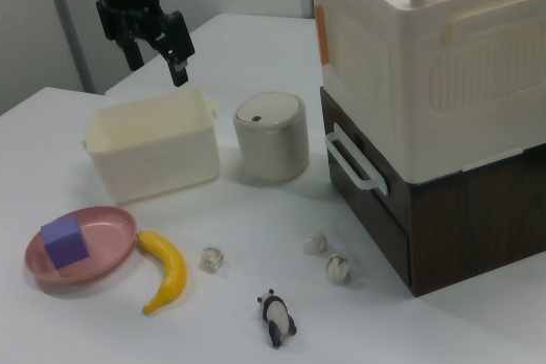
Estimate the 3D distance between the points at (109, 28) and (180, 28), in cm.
13.4
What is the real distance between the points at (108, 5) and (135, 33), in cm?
5.9
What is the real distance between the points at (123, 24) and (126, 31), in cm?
1.6
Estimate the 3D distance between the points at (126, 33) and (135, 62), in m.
0.061
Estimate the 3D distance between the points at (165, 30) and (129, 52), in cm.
12.1
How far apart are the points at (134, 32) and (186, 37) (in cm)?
8.2
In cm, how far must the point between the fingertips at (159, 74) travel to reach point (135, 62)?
4.5
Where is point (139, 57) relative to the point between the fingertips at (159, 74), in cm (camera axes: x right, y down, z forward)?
-3.2, -2.8, 1.9
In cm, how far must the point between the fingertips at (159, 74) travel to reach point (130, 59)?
4.9
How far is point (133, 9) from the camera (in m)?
0.781
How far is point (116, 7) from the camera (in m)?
0.781
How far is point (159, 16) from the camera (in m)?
0.795
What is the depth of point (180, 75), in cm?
83.7
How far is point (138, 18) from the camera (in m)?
0.810
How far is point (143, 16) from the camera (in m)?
0.801
